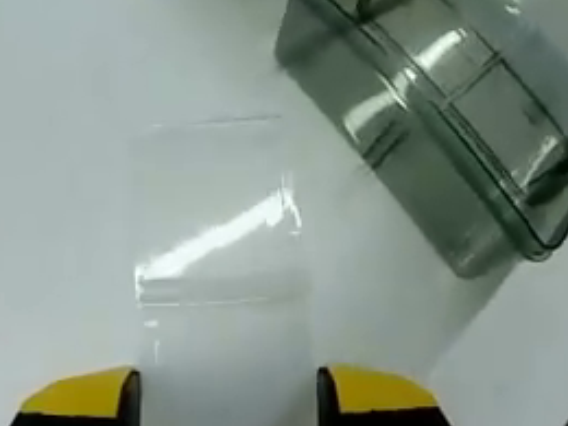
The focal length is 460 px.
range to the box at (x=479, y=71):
190mm
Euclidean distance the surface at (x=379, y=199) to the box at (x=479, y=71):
88mm
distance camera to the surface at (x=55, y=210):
131mm
